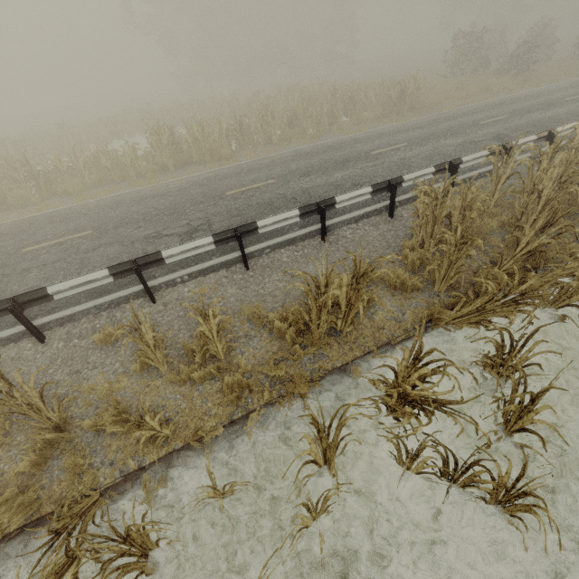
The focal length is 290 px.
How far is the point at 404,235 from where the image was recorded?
22.4 ft

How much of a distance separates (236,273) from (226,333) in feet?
5.74

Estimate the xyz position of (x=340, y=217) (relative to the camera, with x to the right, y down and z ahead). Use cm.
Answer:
(134, -188, 758)

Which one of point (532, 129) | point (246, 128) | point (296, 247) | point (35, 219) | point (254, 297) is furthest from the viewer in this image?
point (246, 128)

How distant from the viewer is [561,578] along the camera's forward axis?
9.67ft

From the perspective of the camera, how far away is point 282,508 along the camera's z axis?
367 centimetres

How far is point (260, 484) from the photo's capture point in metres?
3.87

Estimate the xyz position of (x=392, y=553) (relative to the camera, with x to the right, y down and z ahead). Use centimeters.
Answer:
(115, 295, 323)

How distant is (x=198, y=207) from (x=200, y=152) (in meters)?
6.26

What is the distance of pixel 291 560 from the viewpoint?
10.8ft

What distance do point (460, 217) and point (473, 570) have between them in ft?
16.7

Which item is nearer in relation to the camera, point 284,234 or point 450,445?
point 450,445

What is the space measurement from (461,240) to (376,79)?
34.9 meters

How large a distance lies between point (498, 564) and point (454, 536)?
0.43 meters

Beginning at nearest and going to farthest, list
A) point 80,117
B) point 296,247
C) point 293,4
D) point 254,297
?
point 254,297, point 296,247, point 293,4, point 80,117

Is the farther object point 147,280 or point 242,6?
point 242,6

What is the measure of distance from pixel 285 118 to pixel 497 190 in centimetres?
1266

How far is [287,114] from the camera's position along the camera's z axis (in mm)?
16906

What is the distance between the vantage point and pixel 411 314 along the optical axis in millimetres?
5027

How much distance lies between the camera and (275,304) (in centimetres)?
548

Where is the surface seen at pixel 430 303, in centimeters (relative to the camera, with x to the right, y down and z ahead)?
(251, 25, 516)

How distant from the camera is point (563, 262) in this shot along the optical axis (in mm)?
5180

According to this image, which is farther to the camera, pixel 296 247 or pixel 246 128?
pixel 246 128
